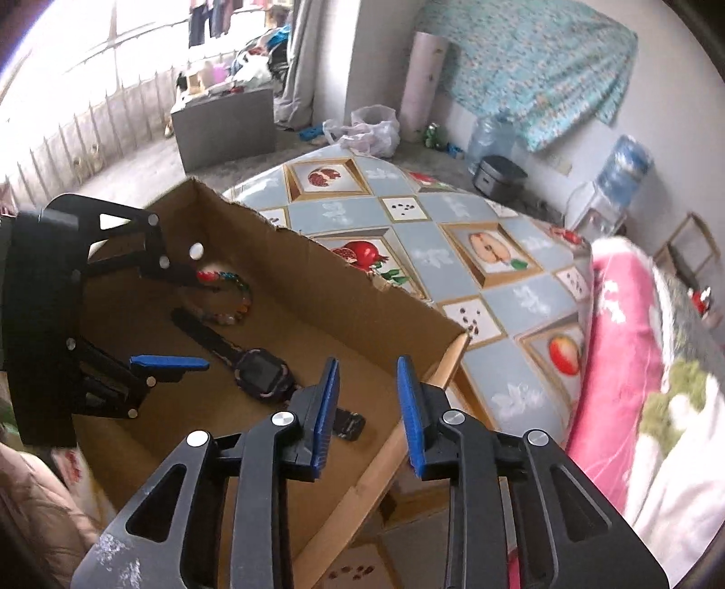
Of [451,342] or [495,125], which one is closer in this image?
[451,342]

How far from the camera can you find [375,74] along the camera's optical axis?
4.426 ft

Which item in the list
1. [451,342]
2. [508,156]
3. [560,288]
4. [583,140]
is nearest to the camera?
[451,342]

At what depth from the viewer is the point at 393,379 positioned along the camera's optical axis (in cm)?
23.3

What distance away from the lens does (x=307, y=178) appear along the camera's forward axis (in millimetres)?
425

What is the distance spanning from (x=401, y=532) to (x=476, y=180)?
1.538 m

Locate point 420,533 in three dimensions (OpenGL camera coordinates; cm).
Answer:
(3.9, -17.9, -15.1)

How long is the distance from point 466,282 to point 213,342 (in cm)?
28.0

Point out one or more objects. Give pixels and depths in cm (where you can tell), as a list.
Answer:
- teal flowered sheet (521, 55)
- fruit-patterned cloth (453, 254): 35.2 cm
- pink quilt (625, 326)

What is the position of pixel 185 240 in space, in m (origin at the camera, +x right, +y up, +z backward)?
(-0.199, 0.061, -0.250)

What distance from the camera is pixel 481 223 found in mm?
408

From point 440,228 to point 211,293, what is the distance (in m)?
0.312

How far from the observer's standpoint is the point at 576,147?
1.116m

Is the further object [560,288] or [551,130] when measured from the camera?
[551,130]

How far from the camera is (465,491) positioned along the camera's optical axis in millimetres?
47

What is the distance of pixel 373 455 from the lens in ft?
0.634

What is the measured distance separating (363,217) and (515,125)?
5.148 feet

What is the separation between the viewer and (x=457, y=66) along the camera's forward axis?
121.0cm
